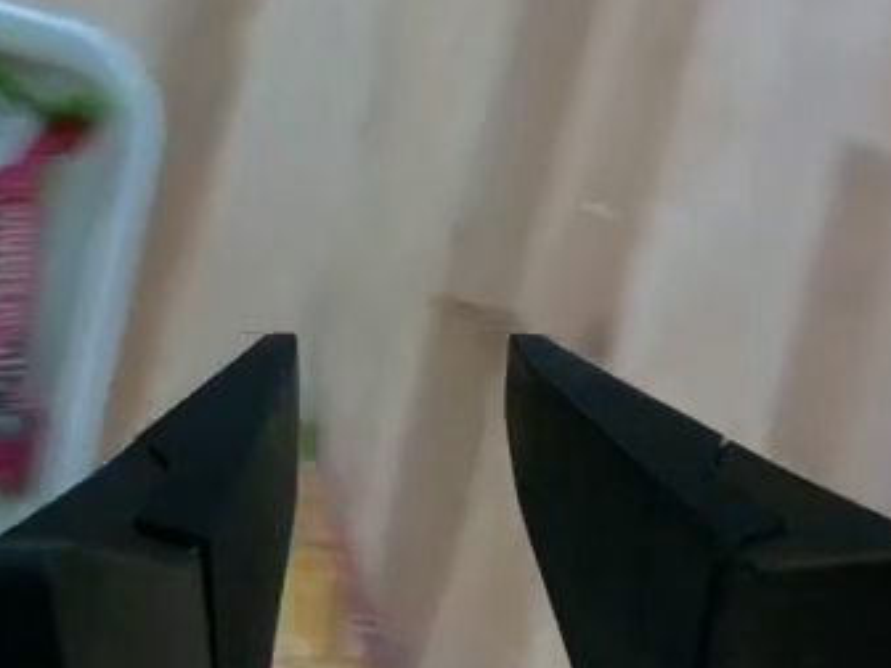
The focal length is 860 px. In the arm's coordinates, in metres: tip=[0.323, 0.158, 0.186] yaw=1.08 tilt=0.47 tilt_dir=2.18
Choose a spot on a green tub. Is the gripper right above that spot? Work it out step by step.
Green tub: pixel (94, 139)
Spot straight below the gripper: (232, 316)
Gap right in the image ≈ -0.044 m
Gap up in the image ≈ 0.051 m
Image right, in the arm's axes = (cos(yaw), sin(yaw)) = (cos(1.08), sin(1.08)) = (0.471, 0.882)
Image up, in the arm's axes = (-sin(yaw), cos(yaw)) = (-0.882, 0.471)
Move = gap right × image right + gap up × image up = -0.044 × (0.471, 0.882) + 0.051 × (-0.882, 0.471) = (-0.066, -0.015) m
New position = tip + move = (0.323, 0.158) + (-0.066, -0.015) = (0.257, 0.143) m
Distance to move = √((-0.066)² + (-0.015)²) = 0.068 m
Lined up (within 0.02 m)? 0.068 ≥ 0.02, so no
